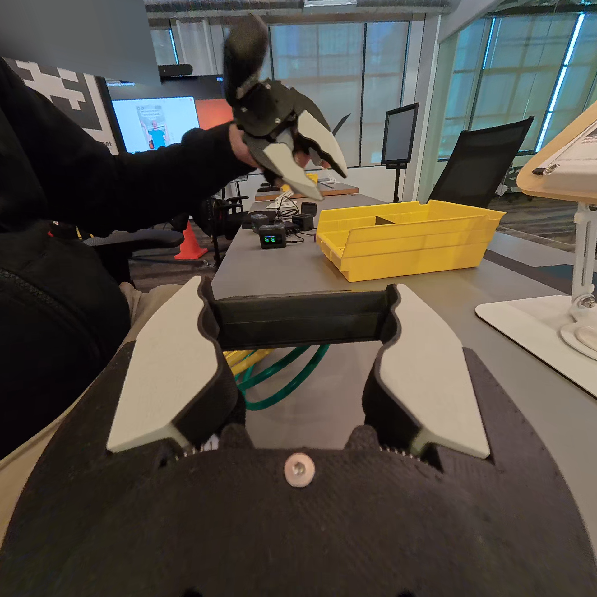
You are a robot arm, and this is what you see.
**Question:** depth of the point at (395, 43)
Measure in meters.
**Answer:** 4.04

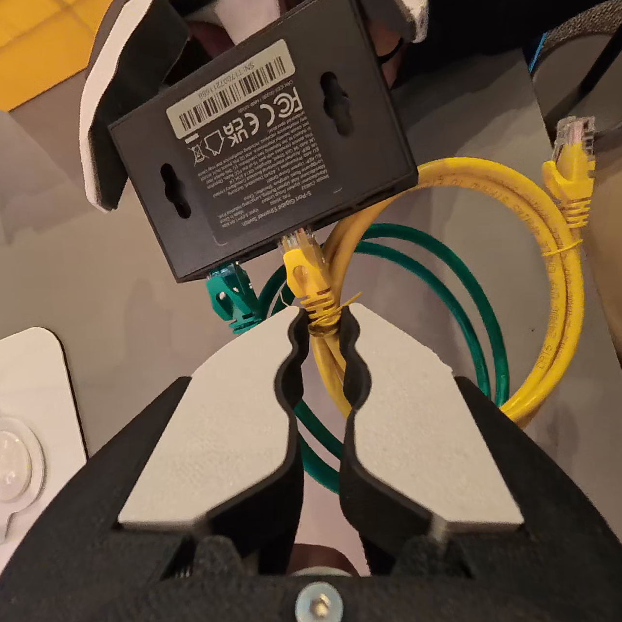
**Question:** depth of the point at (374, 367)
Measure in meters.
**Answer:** 0.09

